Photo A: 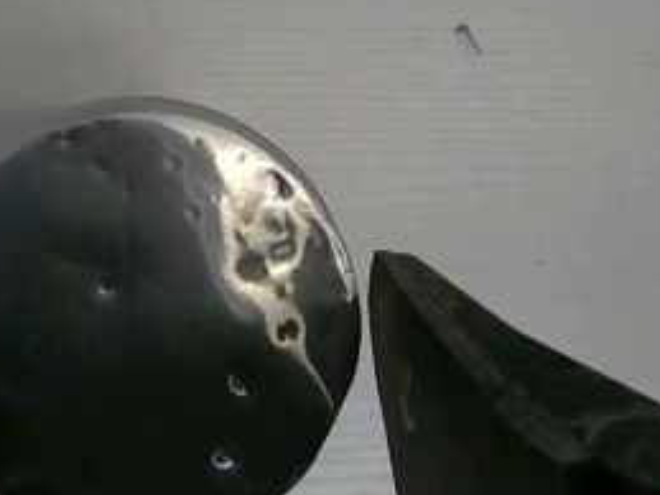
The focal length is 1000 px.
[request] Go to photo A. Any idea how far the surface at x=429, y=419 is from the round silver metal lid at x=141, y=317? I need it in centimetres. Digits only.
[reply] 3.7
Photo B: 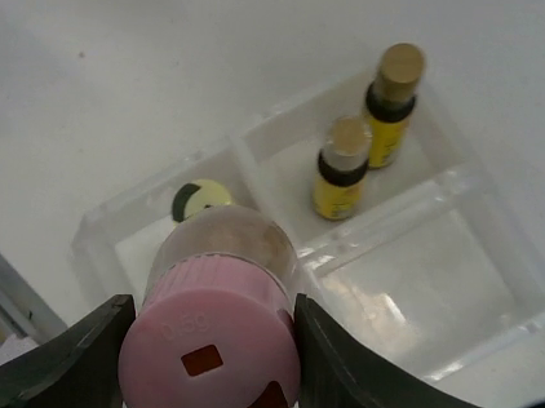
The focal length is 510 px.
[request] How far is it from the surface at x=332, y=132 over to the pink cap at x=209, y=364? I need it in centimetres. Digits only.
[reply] 22.6
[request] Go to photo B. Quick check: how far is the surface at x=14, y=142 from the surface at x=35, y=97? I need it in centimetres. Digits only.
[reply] 5.3
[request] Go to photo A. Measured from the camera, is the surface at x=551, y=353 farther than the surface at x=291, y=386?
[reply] Nope.
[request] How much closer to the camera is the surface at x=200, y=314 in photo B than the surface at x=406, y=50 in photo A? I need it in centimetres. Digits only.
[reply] 16.4
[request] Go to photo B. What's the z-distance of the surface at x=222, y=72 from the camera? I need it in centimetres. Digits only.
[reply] 51.1
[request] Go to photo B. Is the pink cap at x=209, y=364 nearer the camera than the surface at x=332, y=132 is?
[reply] Yep.
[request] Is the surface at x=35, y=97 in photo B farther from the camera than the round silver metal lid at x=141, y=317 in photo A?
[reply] Yep.
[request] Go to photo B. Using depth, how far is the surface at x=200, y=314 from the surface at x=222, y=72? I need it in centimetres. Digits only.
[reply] 42.6
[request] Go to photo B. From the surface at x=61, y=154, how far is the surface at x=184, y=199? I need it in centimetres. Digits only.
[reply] 21.0
